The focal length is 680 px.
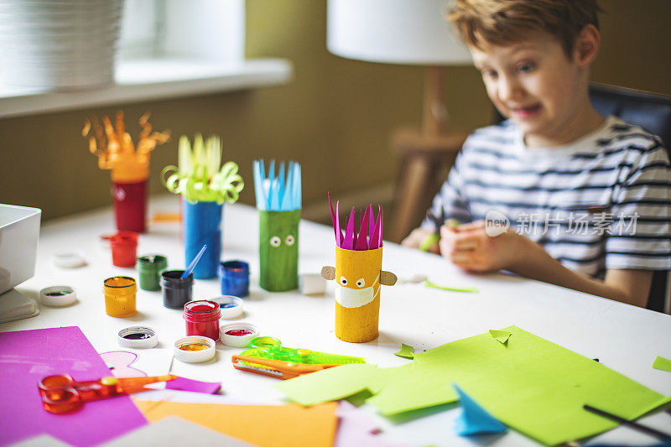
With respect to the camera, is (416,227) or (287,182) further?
(416,227)

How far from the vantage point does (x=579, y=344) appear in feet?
2.81

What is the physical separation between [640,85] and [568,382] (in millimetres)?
1706

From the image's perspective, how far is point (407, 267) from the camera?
1.12 m

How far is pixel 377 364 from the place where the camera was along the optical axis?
794 mm

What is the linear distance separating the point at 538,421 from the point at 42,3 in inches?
40.9

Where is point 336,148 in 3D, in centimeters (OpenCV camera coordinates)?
(0, -24, 219)

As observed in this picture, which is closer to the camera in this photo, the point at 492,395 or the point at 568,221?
the point at 492,395

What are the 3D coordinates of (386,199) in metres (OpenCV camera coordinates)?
(0.18, -0.09, 2.45)

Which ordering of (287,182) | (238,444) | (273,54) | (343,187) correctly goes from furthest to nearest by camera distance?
(343,187), (273,54), (287,182), (238,444)

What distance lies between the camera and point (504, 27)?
1166 millimetres

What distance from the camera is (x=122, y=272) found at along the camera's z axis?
3.52 ft

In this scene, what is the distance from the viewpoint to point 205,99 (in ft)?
5.58

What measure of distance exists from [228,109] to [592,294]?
106 cm

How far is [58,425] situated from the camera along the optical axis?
0.66 metres

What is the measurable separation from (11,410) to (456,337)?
1.71 ft

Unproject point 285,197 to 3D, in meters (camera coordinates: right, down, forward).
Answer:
(-0.07, -0.04, 1.00)

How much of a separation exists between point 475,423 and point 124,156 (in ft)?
2.75

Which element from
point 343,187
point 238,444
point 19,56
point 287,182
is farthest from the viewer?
point 343,187

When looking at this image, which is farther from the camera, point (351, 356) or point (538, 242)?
point (538, 242)

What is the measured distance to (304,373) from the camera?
0.77m

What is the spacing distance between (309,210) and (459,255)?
1.07 m

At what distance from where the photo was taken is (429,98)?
2.12 meters
